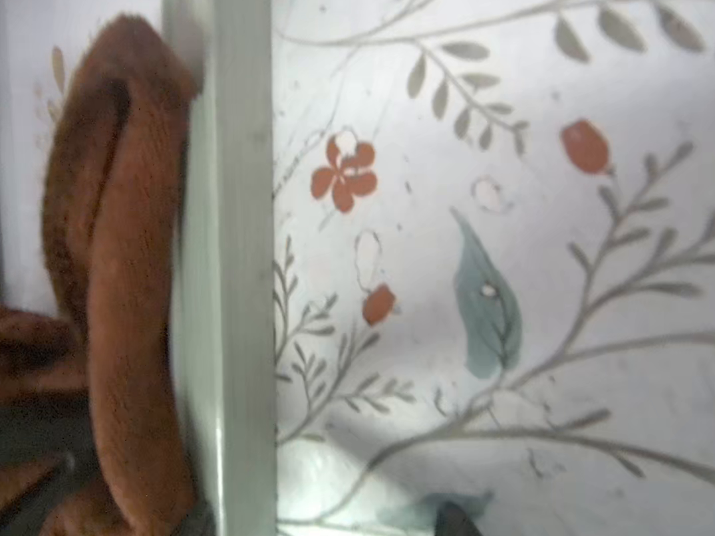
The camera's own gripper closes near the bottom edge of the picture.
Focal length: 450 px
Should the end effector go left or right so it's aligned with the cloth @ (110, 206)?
left
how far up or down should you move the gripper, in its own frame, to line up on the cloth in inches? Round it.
up by 2 in
